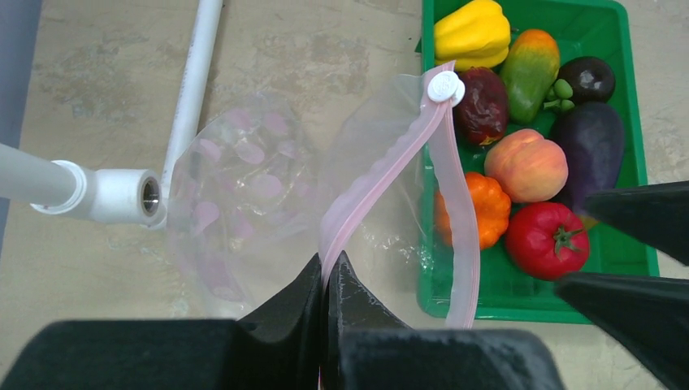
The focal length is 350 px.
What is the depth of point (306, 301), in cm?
8.9
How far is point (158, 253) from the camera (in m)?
0.371
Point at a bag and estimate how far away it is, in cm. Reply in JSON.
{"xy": [271, 203], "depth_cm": 38.6}
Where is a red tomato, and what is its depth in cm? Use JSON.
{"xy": [546, 236], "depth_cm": 34.2}
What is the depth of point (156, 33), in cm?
42.2
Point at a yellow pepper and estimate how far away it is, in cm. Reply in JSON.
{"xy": [472, 32], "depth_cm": 38.5}
